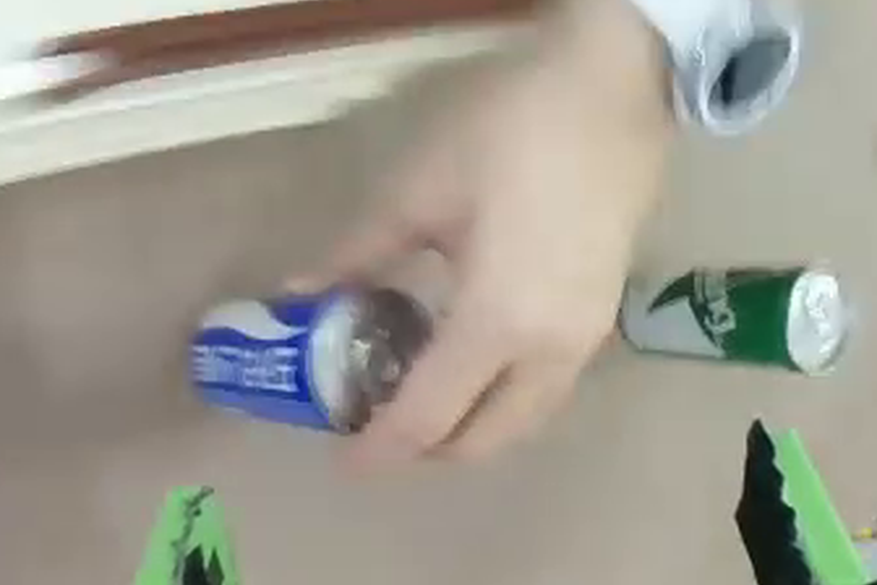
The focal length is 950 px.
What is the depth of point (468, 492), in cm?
49.5
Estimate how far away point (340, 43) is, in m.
0.26
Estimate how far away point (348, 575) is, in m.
0.46
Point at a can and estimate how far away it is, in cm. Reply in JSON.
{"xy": [781, 319], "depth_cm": 43.2}
